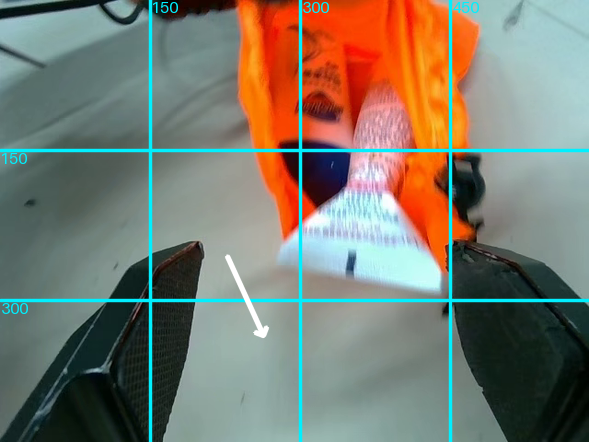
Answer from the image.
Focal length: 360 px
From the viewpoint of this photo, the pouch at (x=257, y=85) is 14.9 cm away.
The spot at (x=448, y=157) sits 15.3 cm from the camera.
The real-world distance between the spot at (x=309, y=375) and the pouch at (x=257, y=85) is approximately 11.9 cm.
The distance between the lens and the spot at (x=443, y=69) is 16.4 cm.
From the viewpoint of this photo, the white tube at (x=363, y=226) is 13.7 cm away.
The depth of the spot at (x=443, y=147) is 15.5 cm.
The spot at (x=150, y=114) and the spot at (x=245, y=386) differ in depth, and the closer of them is the spot at (x=245, y=386).
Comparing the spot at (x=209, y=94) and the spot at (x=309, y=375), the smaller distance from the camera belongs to the spot at (x=309, y=375).
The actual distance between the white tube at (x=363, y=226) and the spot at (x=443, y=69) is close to 8.7 cm.
